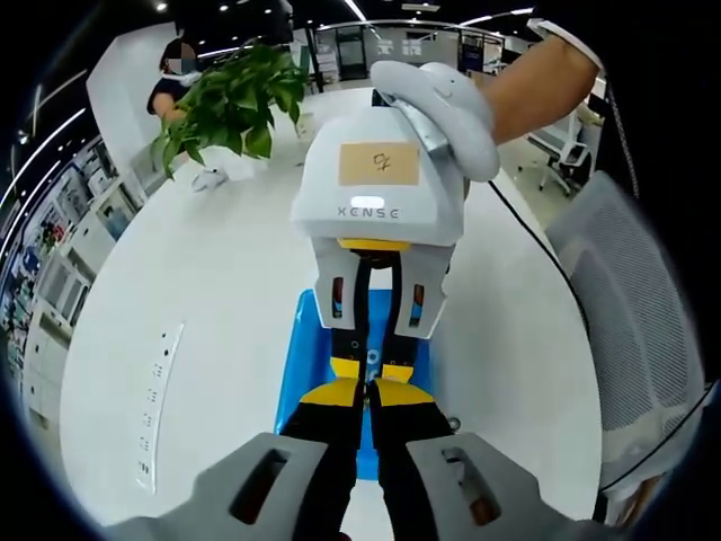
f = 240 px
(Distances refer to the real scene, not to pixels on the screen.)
point (x=417, y=266) to point (x=266, y=80) straight line = 48 cm
lens-to-point (x=370, y=148) distance = 7 cm
range to point (x=417, y=266) = 14 cm
